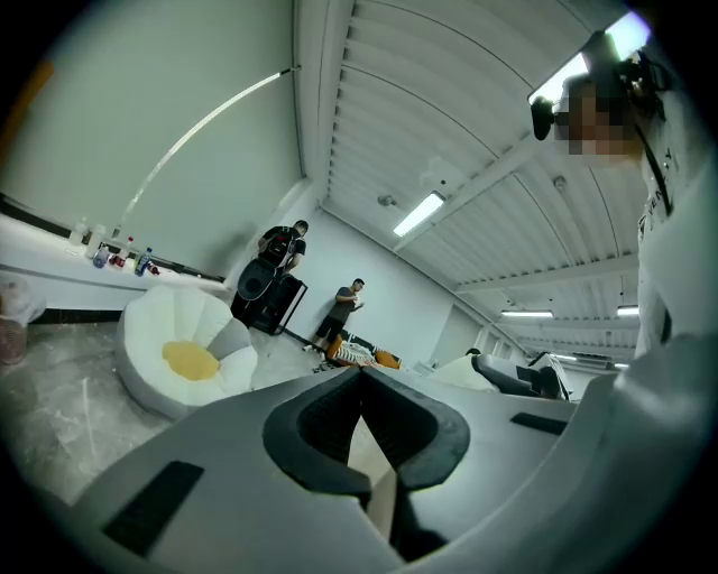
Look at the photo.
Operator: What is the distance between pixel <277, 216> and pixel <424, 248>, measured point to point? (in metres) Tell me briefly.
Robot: Just about 3.16 m.
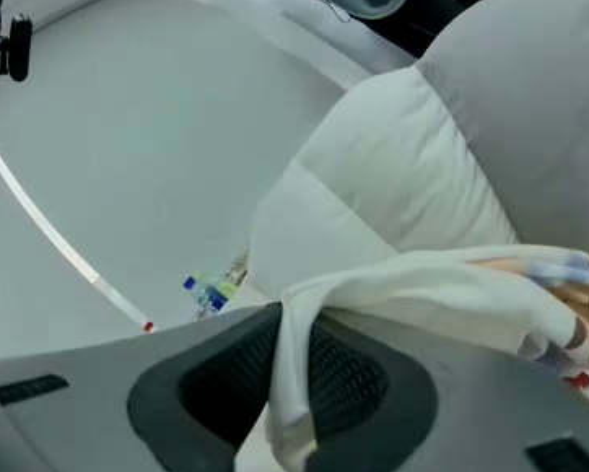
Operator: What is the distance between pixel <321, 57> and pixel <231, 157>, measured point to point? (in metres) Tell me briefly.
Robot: Just about 1.07 m.
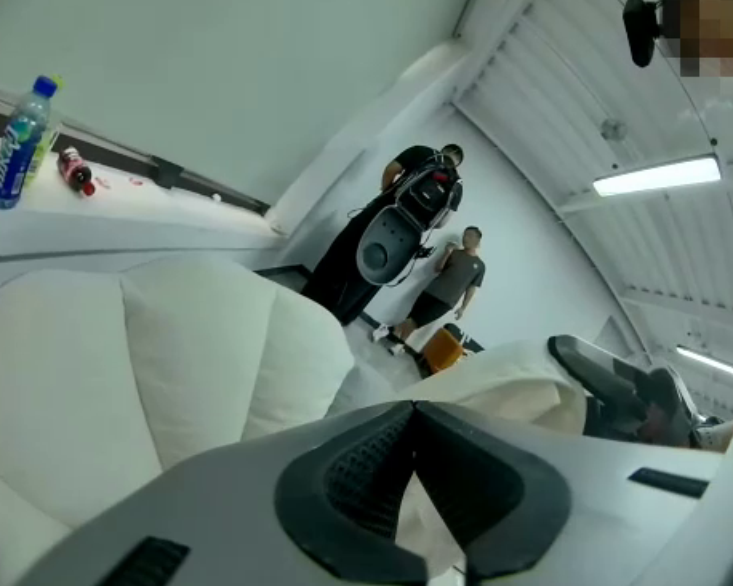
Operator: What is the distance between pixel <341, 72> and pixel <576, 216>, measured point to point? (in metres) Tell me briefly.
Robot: Just about 3.62 m.
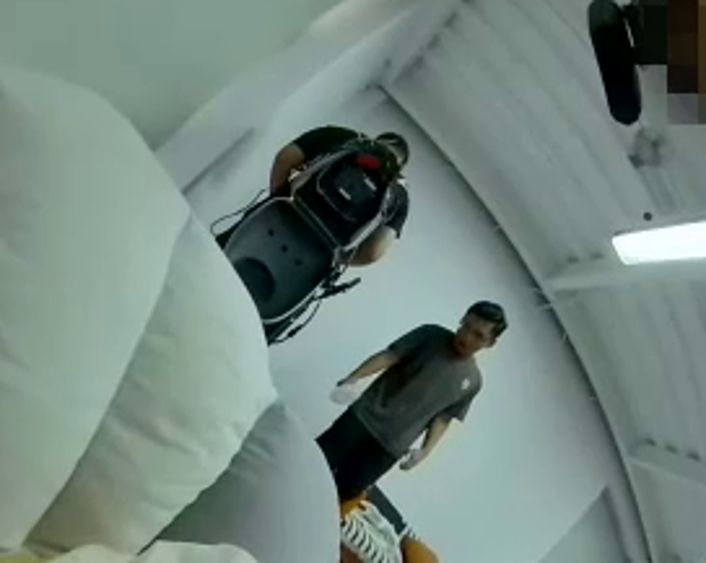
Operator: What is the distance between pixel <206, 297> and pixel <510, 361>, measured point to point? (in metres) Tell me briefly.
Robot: Just about 3.68 m.
